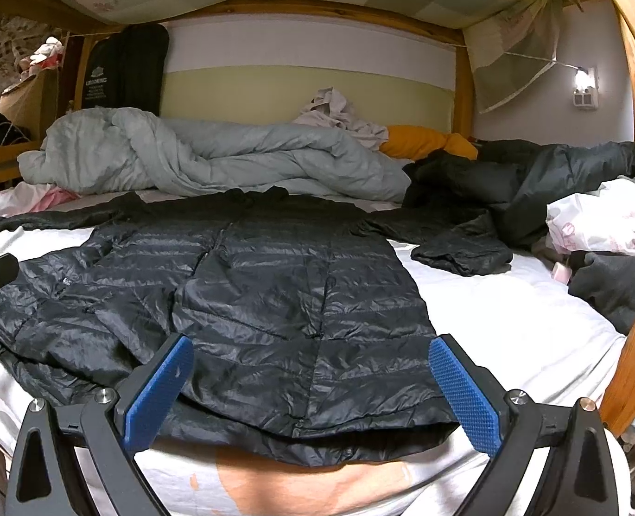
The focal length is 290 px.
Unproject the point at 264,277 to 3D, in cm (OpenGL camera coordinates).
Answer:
(-5.7, -2.1, -30.5)

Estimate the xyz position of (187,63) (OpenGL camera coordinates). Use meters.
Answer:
(-0.621, 0.932, -1.032)

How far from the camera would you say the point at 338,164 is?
2.947ft

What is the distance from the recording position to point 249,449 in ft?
0.453

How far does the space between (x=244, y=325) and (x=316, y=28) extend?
1.391m

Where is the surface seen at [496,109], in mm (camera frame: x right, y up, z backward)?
(798, 651, -961)

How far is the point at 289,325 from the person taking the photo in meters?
0.232

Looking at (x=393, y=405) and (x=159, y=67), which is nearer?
(x=393, y=405)

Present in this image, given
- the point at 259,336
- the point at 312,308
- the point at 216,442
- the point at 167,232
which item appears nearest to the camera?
the point at 216,442

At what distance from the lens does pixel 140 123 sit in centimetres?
79.7

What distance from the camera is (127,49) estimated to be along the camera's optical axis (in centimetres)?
88.5

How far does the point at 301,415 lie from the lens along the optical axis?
0.508 ft

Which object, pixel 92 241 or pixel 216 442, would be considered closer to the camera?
pixel 216 442

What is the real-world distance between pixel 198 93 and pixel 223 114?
0.176 metres

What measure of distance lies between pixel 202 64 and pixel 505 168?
131.2 centimetres

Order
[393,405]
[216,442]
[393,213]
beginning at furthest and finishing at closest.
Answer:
[393,213] → [393,405] → [216,442]

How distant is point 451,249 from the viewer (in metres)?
0.422

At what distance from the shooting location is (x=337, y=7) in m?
0.947

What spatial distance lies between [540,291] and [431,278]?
7.48 inches

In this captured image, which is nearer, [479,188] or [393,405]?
[393,405]

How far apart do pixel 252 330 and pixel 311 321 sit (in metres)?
0.056

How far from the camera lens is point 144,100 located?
1040 mm

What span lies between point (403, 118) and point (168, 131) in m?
1.037
